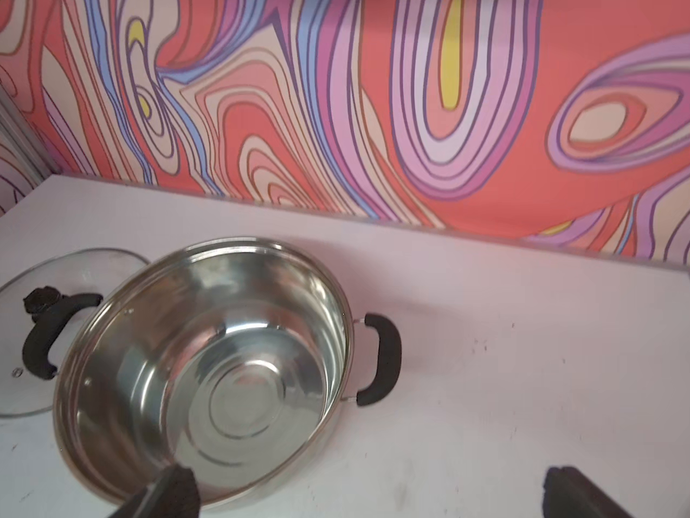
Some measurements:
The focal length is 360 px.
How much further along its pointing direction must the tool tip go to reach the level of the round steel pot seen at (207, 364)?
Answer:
0.299m.
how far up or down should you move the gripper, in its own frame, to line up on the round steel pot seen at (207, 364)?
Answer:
You'd move 0.202m down.
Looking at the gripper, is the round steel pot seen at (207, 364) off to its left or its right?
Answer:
Pretty sure it's left.
